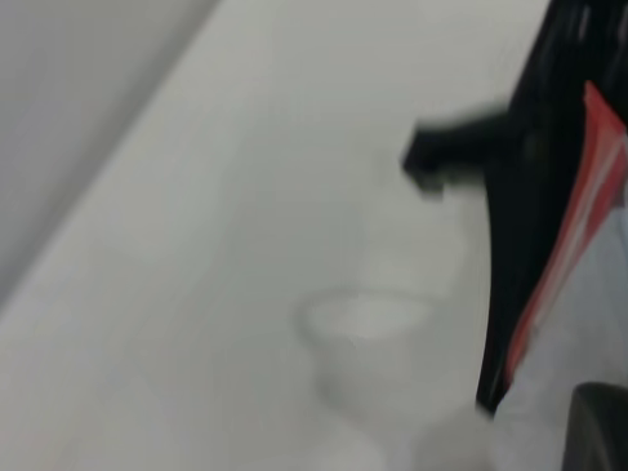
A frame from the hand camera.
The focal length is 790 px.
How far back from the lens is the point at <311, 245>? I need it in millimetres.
About 452 mm.
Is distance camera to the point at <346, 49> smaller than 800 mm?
yes
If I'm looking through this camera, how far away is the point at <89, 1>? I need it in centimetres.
Estimated at 46.0 cm.
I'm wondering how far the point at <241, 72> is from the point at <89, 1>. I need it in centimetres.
Close to 13.9 cm.
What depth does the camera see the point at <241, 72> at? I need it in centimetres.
57.6 cm from the camera.
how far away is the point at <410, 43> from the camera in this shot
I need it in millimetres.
Roughly 611 mm.
